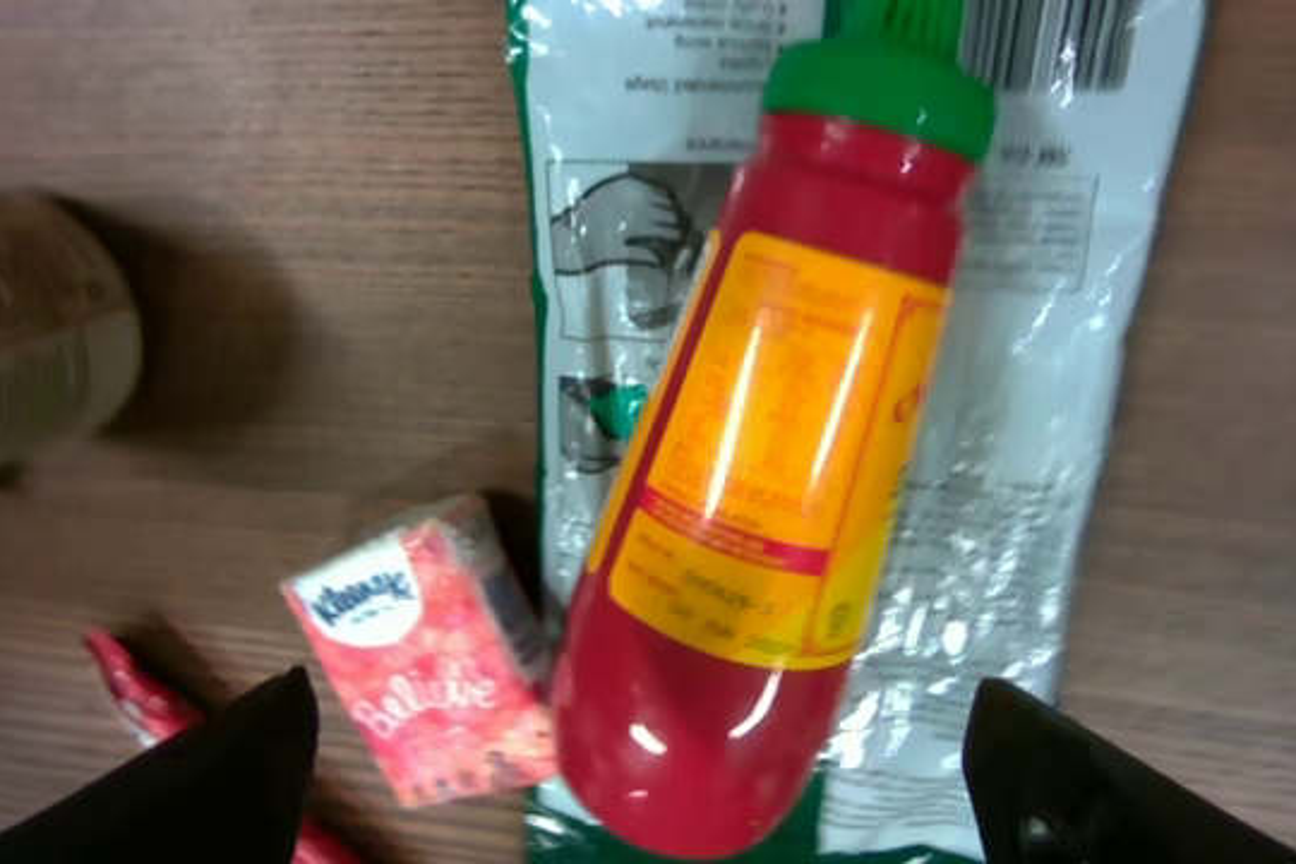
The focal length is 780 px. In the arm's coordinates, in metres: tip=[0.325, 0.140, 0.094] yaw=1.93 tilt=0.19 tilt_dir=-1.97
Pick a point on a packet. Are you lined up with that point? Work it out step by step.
Packet: pixel (411, 610)
Where the gripper would land: (667, 592)
Gap right in the image: about -0.066 m
Gap up in the image: about -0.035 m
Image right, in the arm's axes = (cos(yaw), sin(yaw)) = (cos(1.93), sin(1.93)) = (-0.352, 0.936)
Image up, in the arm's axes = (-sin(yaw), cos(yaw)) = (-0.936, -0.352)
Move = gap right * image right + gap up * image up = -0.066 * (-0.352, 0.936) + (-0.035) * (-0.936, -0.352) = (0.056, -0.049) m
New position = tip + move = (0.325, 0.140) + (0.056, -0.049) = (0.381, 0.091) m
Length of the move = sqrt(0.056^2 + (-0.049)^2) = 0.074 m
Lined up (within 0.02 m)? 0.074 >= 0.02, so no
